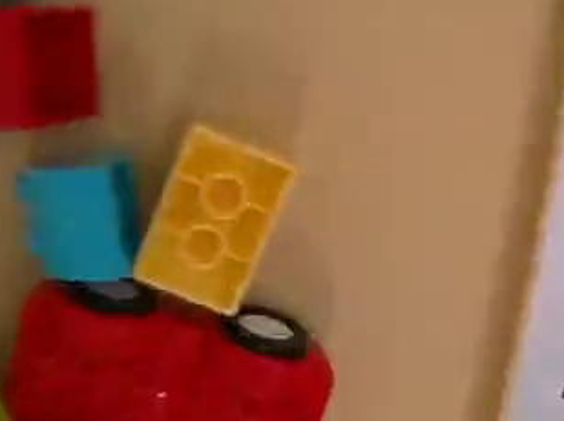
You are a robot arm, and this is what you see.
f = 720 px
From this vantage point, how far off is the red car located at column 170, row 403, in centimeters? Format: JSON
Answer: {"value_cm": 21.2}
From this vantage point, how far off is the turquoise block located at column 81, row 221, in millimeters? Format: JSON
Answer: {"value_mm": 200}
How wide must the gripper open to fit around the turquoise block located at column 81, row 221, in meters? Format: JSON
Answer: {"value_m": 0.033}
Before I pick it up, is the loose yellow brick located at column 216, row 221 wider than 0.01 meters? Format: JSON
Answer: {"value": true}
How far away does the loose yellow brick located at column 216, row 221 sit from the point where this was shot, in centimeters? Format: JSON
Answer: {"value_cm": 20.1}
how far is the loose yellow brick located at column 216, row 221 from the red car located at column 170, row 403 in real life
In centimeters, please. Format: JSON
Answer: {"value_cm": 5.8}
